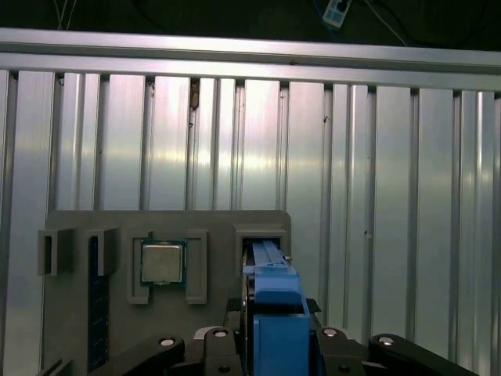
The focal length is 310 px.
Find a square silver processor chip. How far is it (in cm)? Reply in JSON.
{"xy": [162, 258], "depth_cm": 24.9}
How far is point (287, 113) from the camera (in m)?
0.280
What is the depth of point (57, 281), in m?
0.259
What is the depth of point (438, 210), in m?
0.279
